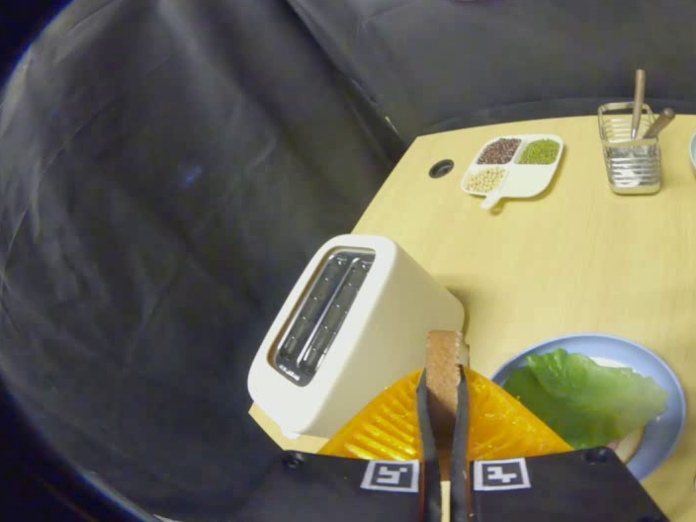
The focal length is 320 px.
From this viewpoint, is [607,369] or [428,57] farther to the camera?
[428,57]

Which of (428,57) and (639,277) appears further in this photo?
(428,57)

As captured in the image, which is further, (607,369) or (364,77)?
(364,77)

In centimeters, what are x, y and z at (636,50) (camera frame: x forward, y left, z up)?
(27.1, -45.5, 43.6)

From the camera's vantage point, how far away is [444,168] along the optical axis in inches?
23.53

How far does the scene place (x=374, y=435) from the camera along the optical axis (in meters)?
0.091

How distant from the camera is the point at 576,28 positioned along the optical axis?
318 millimetres

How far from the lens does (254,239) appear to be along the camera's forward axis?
708 millimetres

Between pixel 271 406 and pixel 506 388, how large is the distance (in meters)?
0.218

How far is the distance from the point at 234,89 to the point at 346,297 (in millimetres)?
643

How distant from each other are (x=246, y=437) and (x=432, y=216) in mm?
767

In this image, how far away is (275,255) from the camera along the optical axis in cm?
73.7

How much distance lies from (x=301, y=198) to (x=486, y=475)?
745 millimetres

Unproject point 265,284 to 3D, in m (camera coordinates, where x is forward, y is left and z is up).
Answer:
(0.730, 0.192, -0.060)

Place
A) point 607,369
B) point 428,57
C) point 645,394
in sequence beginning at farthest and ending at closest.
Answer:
1. point 428,57
2. point 607,369
3. point 645,394

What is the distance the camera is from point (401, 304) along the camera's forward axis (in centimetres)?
28.5

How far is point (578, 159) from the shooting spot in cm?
37.9

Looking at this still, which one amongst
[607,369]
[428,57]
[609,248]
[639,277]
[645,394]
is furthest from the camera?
[428,57]

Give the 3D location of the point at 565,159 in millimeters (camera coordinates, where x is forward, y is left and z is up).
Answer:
(398, -327, 185)

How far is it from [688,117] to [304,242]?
864mm

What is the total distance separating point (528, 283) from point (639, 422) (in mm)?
225

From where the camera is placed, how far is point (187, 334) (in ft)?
2.078

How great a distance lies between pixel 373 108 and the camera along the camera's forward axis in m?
0.815
